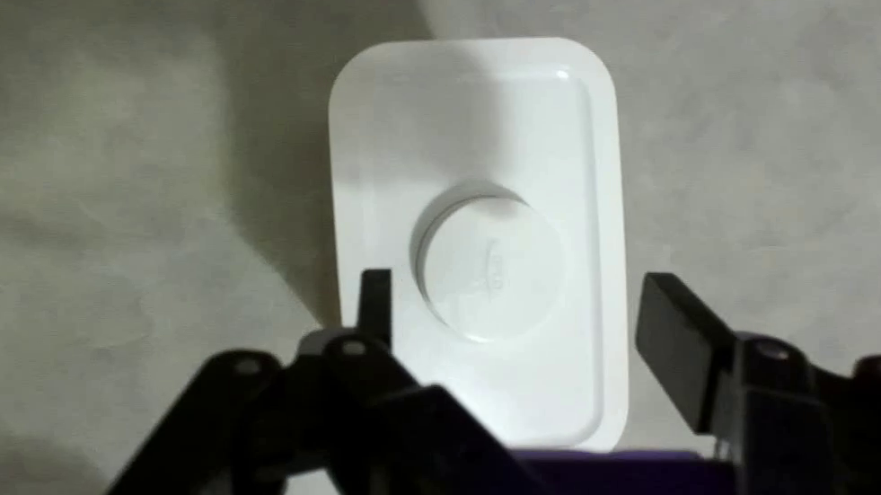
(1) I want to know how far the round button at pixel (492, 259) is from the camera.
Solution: 23.1 centimetres
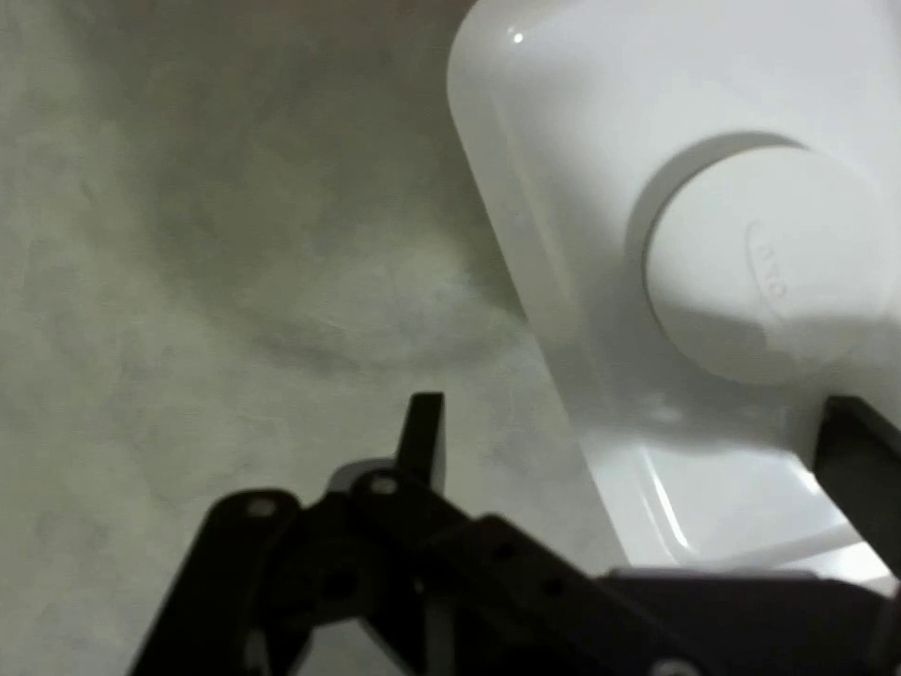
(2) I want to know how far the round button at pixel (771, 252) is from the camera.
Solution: 15.1 centimetres
